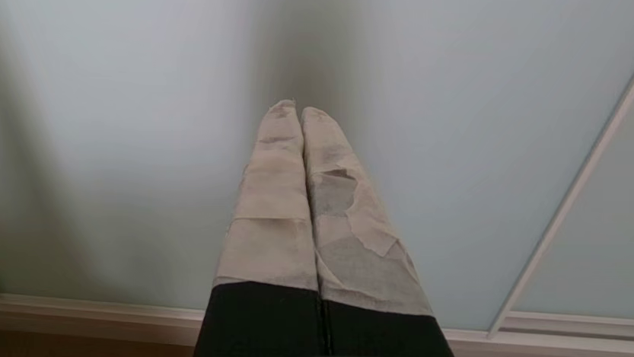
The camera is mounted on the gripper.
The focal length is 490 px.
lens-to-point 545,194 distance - 642 millimetres.
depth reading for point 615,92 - 545 millimetres.
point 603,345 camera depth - 877 millimetres.
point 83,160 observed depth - 568 millimetres.
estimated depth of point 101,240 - 665 millimetres.
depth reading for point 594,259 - 734 millimetres.
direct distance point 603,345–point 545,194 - 392 millimetres.
